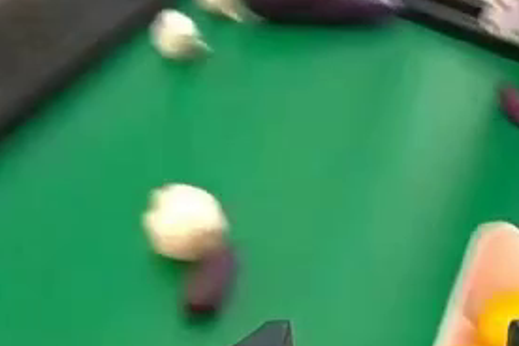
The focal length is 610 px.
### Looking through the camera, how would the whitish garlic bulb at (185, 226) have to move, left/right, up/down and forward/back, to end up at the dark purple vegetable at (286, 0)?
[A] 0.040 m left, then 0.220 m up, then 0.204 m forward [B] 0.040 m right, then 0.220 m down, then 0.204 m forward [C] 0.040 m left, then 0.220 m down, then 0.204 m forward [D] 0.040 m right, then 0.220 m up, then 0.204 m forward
D

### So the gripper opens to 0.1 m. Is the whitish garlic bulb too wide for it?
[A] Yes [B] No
B

